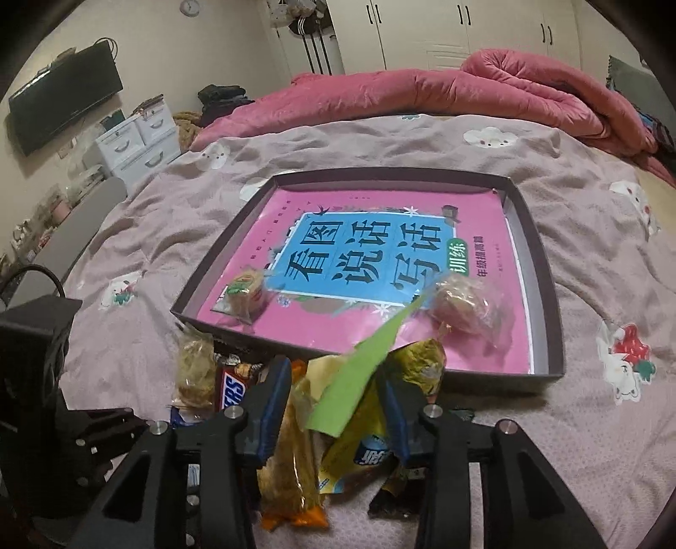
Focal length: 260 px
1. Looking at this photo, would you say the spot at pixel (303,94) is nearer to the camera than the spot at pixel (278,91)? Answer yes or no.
Yes
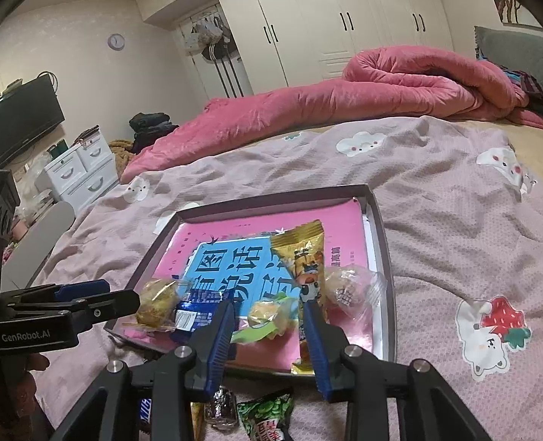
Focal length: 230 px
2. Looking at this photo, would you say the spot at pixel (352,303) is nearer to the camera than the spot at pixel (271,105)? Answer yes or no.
Yes
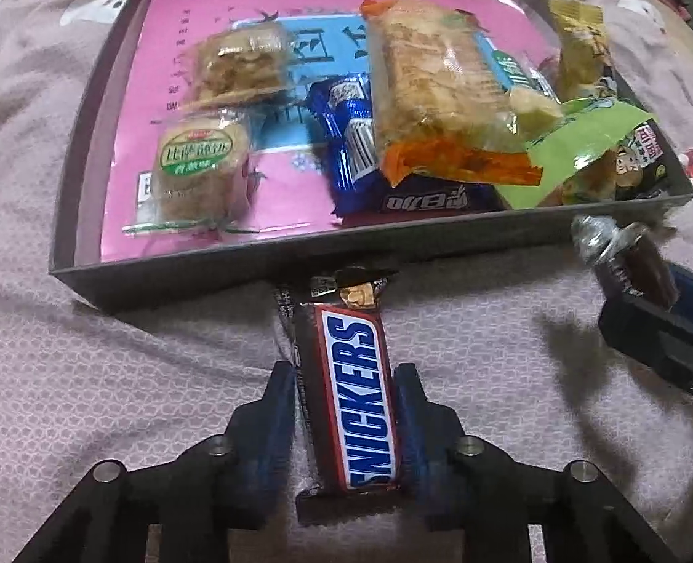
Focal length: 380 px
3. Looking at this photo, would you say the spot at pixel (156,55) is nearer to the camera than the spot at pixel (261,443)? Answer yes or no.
No
